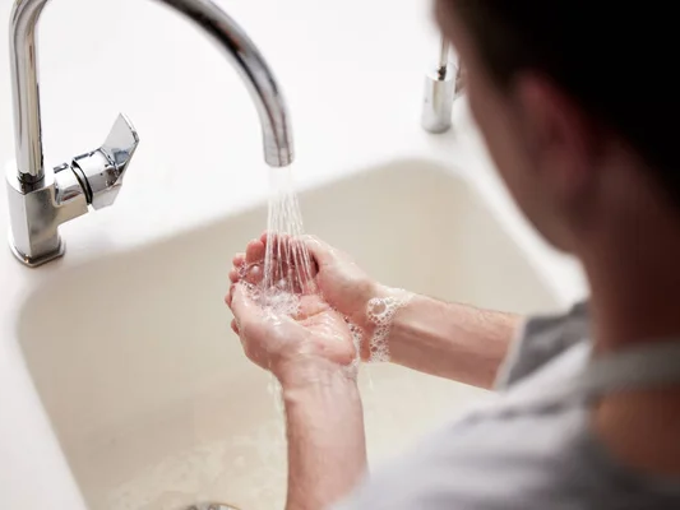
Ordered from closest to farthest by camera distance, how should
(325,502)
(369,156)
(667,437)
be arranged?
1. (667,437)
2. (325,502)
3. (369,156)

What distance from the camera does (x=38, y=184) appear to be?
2.62 feet

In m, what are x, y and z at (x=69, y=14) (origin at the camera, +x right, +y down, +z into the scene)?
(-0.28, -0.25, 1.05)

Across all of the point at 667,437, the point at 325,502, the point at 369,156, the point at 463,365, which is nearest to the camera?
the point at 667,437

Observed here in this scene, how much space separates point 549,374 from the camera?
20.0 inches

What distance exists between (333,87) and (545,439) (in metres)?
0.65

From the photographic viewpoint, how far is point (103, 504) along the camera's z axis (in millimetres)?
952

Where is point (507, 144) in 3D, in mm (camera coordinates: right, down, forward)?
(66, -44, 404)

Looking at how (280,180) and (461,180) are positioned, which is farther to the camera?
(461,180)

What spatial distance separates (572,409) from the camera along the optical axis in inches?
17.4

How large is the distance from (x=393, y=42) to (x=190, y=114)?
24 cm

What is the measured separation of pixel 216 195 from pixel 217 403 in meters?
0.23

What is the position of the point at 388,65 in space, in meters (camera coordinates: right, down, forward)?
(0.05, -0.20, 1.06)

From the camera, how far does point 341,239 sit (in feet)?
3.31

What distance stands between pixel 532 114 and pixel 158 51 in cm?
73

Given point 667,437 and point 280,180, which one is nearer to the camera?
point 667,437

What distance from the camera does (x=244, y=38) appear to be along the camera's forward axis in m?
0.62

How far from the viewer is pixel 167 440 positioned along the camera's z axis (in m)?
1.00

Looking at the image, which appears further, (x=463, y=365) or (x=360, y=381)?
(x=360, y=381)

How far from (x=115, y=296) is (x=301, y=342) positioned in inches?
8.2

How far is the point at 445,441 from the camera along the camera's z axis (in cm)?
48

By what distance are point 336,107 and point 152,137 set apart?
0.18 m

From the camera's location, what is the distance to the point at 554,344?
22.1 inches
